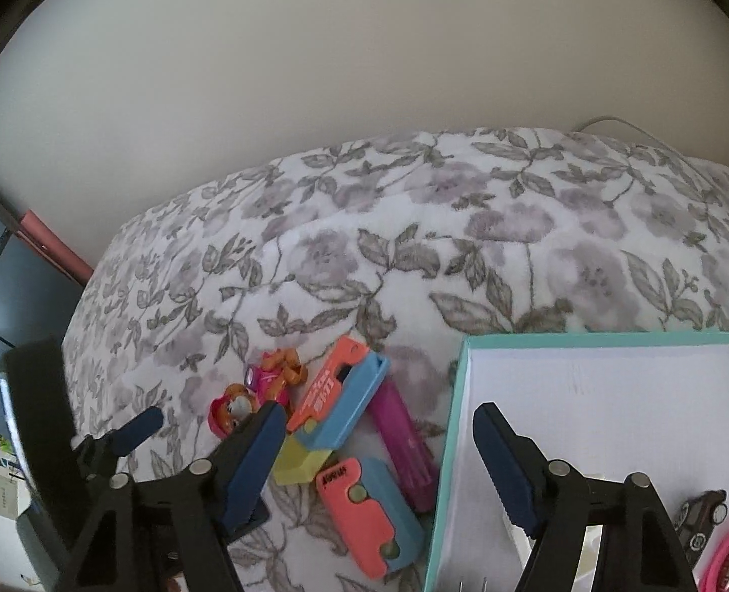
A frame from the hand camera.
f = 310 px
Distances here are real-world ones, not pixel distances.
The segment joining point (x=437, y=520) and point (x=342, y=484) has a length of 2.3 inches.
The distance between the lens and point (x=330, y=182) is 12.8 inches.
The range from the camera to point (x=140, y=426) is 6.6 inches.
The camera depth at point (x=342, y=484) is 5.7 inches.
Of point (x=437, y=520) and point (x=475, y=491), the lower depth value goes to point (x=437, y=520).
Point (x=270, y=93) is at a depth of 13.4 inches.
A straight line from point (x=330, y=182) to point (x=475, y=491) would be 12.3 inches long.
